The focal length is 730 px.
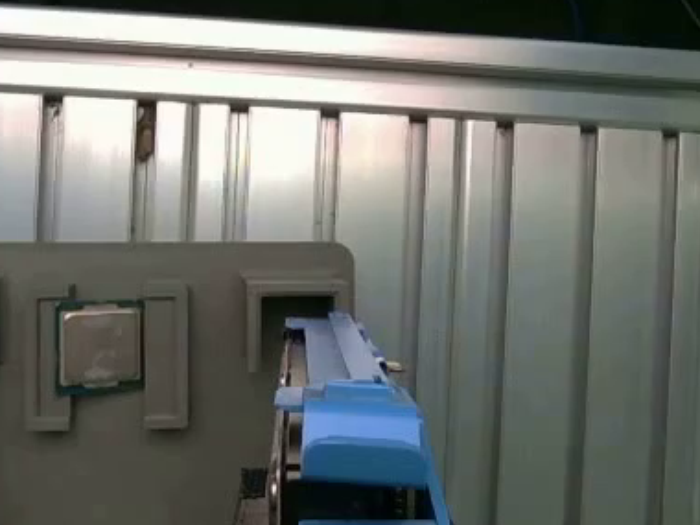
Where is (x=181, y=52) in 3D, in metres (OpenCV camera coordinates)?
(-0.074, -0.092, 0.310)

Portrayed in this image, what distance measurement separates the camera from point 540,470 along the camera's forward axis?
1.133ft

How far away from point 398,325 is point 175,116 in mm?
135

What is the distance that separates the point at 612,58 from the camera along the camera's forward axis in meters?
0.339

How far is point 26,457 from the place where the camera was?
0.982 ft

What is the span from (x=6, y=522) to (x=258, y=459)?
108mm

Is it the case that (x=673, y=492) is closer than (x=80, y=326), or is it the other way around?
(x=80, y=326)

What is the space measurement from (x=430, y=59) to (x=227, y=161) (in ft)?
0.332

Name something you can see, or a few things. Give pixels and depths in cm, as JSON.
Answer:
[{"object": "disk", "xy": [356, 494], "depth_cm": 11.8}, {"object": "grey holder plate", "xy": [58, 505], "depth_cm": 30.2}, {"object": "processor chip", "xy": [100, 343], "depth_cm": 29.3}]

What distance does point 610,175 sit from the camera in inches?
13.53

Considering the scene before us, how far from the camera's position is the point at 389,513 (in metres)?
0.119

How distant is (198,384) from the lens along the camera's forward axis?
12.15 inches

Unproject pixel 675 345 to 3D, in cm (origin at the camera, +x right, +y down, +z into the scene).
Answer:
(15.1, 3.8, 35.2)

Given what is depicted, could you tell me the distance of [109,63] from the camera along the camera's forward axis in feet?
1.007

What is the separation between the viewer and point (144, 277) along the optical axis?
0.987 ft

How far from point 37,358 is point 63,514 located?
2.71 inches
